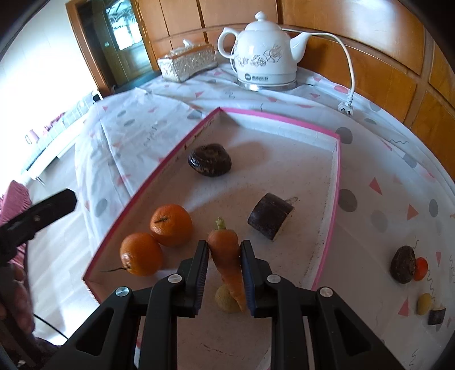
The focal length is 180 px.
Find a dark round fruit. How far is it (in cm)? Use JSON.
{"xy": [210, 164], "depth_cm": 18.3}
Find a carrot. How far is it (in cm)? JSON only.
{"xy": [227, 256], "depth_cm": 10.9}
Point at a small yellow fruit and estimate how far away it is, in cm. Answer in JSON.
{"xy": [226, 300], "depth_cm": 11.4}
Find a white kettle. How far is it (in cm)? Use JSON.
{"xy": [263, 54], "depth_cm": 25.8}
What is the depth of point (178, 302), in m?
0.06
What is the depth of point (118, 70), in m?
2.52
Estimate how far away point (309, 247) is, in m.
0.14
